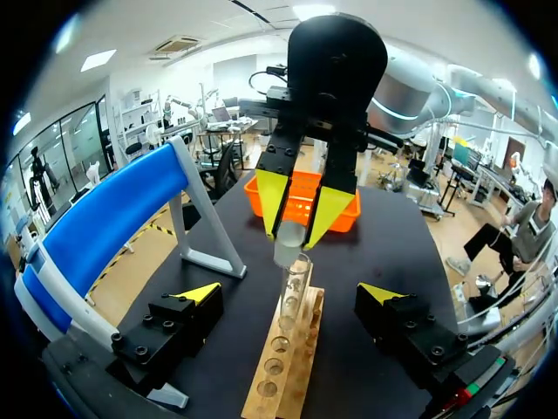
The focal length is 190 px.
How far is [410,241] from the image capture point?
0.435 meters

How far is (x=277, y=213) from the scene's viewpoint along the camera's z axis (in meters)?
0.108

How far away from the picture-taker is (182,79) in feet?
11.740

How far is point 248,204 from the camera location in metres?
0.557

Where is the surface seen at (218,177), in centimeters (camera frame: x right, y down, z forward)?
(-37.6, -22.2, 93.8)

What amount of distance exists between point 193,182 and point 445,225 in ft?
8.393

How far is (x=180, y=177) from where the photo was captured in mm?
220

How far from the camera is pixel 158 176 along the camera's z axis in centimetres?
18.4

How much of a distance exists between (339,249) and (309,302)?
0.538 ft

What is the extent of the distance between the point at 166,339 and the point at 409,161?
14.763ft

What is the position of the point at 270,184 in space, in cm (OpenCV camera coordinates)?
(-1.0, -2.0, 10.6)

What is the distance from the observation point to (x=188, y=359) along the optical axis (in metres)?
0.207

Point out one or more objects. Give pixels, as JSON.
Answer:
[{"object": "test tube", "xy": [292, 292]}]

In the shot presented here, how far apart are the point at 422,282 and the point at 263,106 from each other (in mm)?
454

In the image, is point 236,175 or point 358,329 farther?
point 236,175

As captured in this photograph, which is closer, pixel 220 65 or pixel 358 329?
pixel 358 329

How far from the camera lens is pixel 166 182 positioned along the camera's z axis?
196 millimetres

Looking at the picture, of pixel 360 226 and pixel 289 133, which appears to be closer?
pixel 289 133
